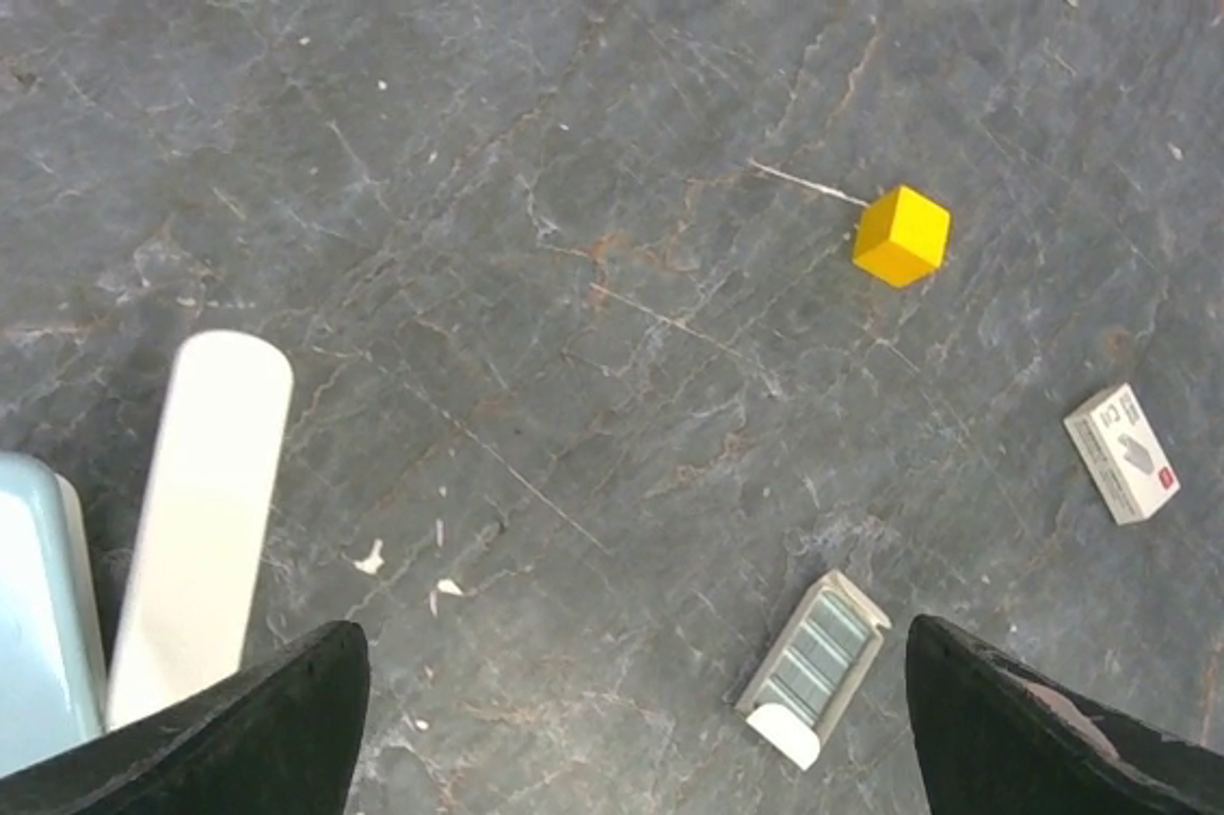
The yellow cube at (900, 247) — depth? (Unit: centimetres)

35.8 centimetres

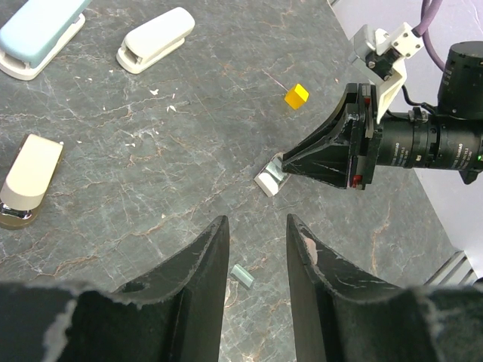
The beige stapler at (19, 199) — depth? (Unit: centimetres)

19.8 centimetres

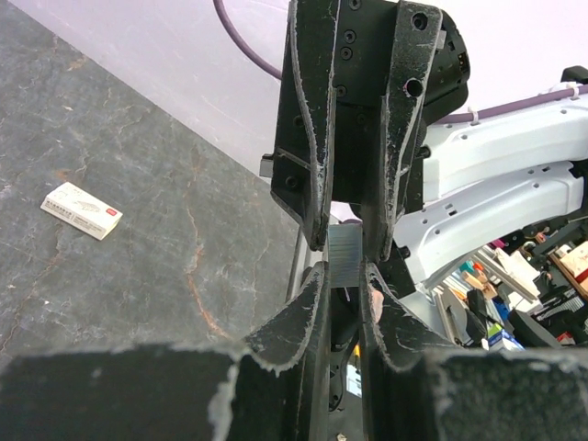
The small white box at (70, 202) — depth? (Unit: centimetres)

34.7 centimetres

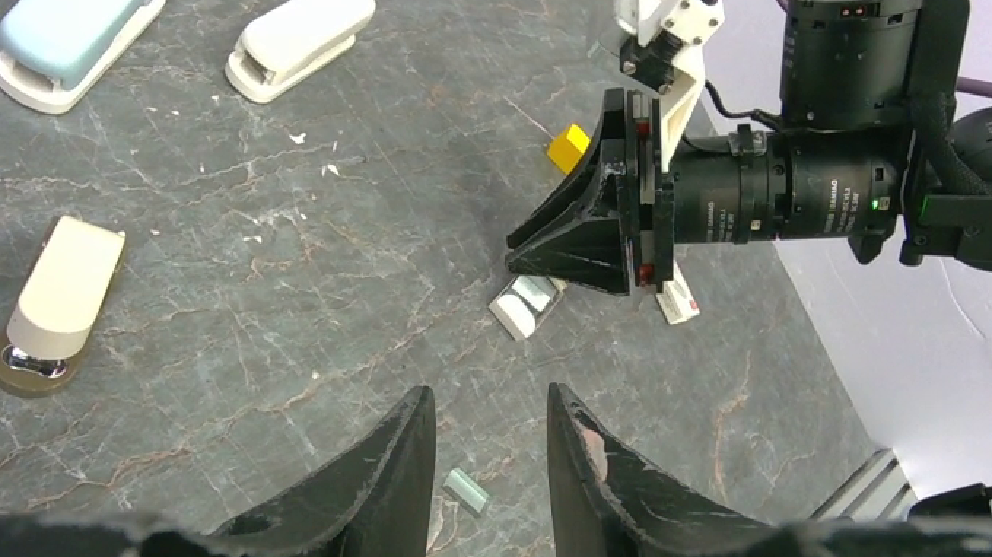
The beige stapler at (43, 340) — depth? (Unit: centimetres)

20.1 centimetres

